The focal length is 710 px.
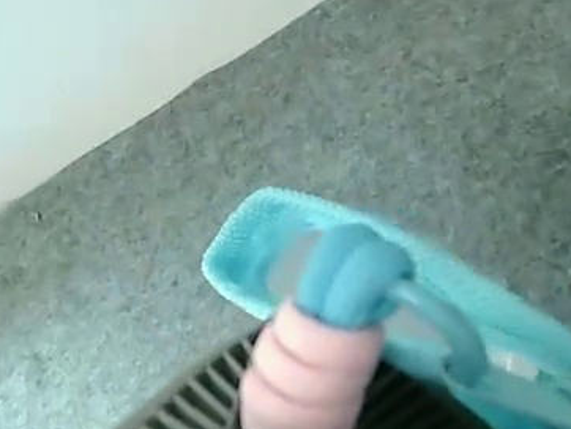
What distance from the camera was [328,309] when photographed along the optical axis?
0.306 feet

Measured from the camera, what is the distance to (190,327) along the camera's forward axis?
405 millimetres

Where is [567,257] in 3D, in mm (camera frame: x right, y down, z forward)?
(128, 20, 314)

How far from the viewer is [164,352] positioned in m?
0.405

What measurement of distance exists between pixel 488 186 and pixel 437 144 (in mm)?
38

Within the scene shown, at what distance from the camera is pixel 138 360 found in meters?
0.411

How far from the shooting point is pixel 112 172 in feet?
1.552

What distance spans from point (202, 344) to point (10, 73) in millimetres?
205

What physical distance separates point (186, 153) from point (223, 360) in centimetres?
34.0

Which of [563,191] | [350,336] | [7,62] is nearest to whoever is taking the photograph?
[350,336]

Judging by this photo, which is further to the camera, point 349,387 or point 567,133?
point 567,133

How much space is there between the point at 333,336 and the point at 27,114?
43.3cm

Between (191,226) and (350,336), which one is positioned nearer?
(350,336)

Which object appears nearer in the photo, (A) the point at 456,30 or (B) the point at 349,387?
(B) the point at 349,387

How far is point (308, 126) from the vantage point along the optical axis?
0.409 meters

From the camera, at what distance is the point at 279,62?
0.434m

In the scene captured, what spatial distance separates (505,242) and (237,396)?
0.253 meters

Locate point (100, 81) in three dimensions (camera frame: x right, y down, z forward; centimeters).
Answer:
(-11.8, -8.5, 47.2)

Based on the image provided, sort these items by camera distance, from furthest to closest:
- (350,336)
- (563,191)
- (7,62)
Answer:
(7,62), (563,191), (350,336)

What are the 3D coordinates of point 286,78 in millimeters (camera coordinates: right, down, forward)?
(1, -81, 428)

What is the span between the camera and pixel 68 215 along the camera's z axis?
0.478m

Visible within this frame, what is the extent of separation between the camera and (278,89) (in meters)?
0.428

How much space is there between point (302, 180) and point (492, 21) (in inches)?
5.26
